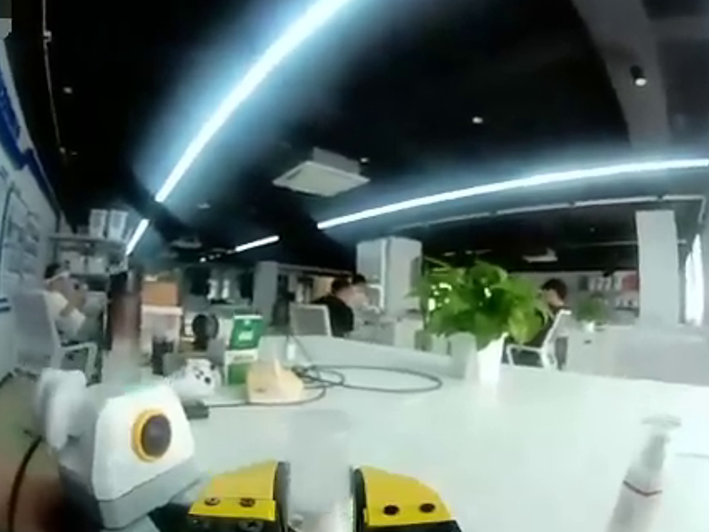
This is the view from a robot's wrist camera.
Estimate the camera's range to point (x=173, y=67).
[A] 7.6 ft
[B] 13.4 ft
A
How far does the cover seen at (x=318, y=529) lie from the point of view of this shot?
0.3 ft
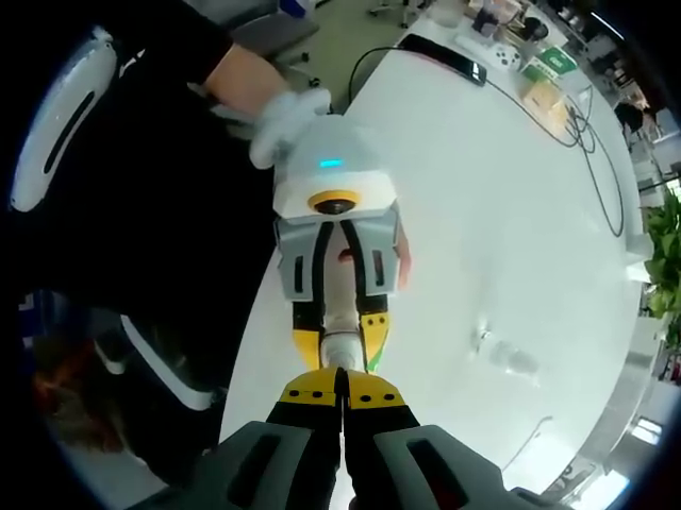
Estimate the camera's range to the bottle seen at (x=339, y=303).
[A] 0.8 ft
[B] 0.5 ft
A
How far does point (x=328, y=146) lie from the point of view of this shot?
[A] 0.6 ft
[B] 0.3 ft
B
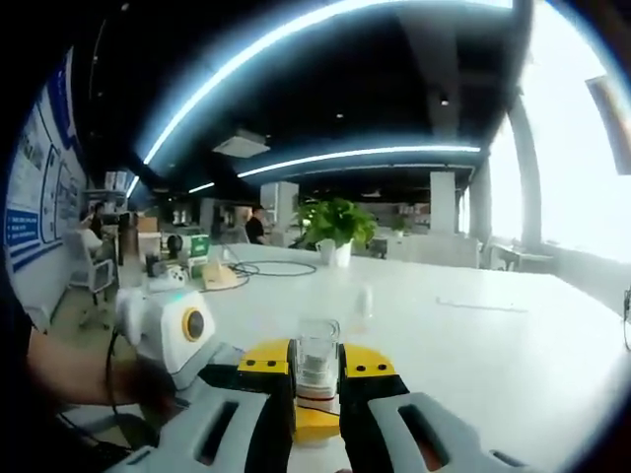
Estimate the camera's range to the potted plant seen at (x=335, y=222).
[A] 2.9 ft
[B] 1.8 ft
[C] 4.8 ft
A
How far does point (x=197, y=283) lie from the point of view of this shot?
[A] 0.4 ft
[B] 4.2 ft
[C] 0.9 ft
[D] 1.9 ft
D
